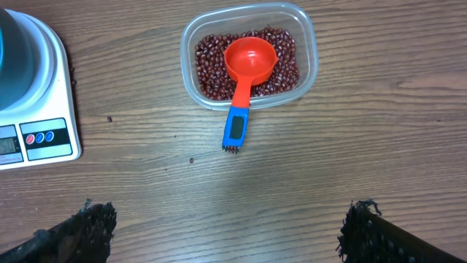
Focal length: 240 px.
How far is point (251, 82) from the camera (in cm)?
28.1
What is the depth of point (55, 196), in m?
0.357
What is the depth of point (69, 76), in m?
0.357
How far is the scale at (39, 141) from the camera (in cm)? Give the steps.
Real size: about 20.3 cm
Edge pixels: (40, 21), (40, 164)
Size in the image = 164 - 21 = 143 px
Distance from the camera = focal length * real size / size in the image = 240 * 20.3 / 143 = 34.1 cm
